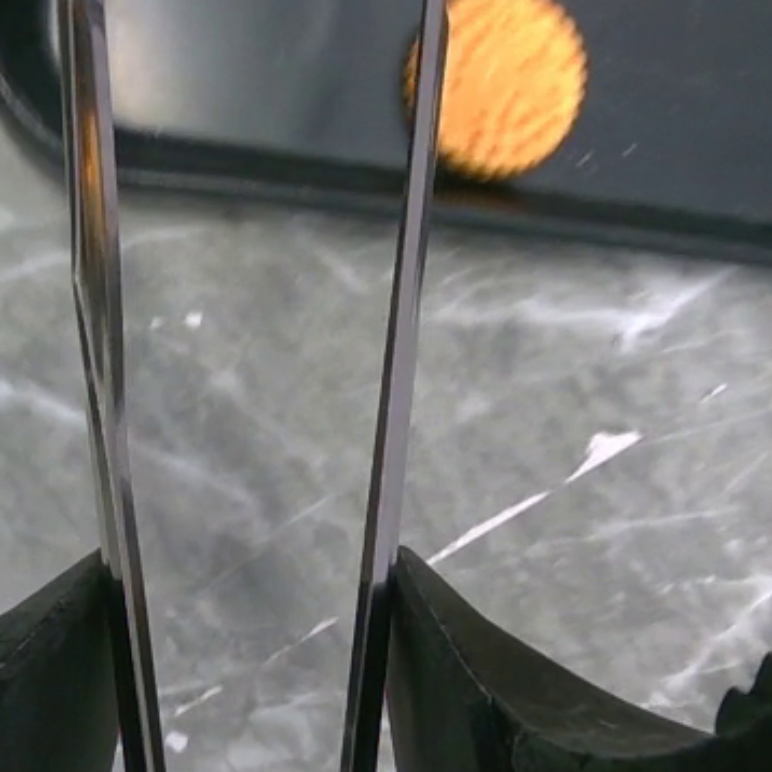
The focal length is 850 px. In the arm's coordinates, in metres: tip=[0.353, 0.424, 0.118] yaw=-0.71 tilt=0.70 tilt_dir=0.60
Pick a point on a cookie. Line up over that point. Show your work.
Cookie: pixel (514, 78)
Spot straight below the gripper: (198, 456)
Offset right in the image ~ 0.083 m
Offset up in the image ~ 0.102 m
Image right, in the arm's axes = (cos(yaw), sin(yaw)) = (cos(-0.71), sin(-0.71)) = (0.758, -0.652)
Image up, in the arm's axes = (-sin(yaw), cos(yaw)) = (0.652, 0.758)
Move = offset right * image right + offset up * image up = 0.083 * (0.758, -0.652) + 0.102 * (0.652, 0.758) = (0.129, 0.023) m
New position = tip + move = (0.353, 0.424) + (0.129, 0.023) = (0.482, 0.447) m
Length of the move = sqrt(0.129**2 + 0.023**2) = 0.131 m
Lined up before moving (within 0.02 m)? 0.131 >= 0.02, so no
